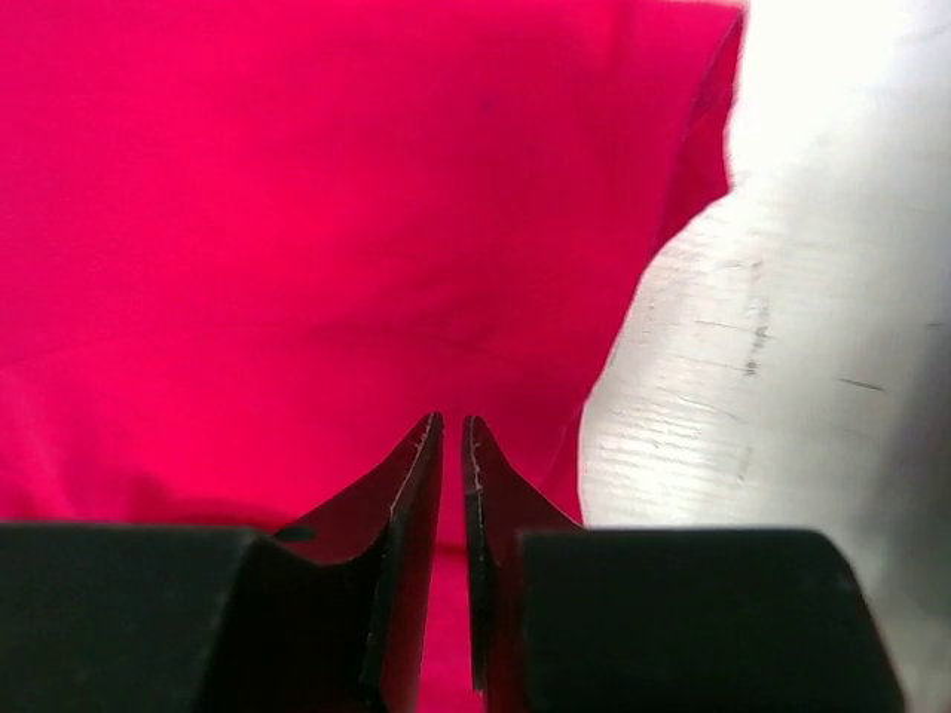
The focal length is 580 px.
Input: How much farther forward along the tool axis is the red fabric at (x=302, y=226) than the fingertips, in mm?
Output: 56 millimeters
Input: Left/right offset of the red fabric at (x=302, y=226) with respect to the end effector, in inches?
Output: left 1.8 inches
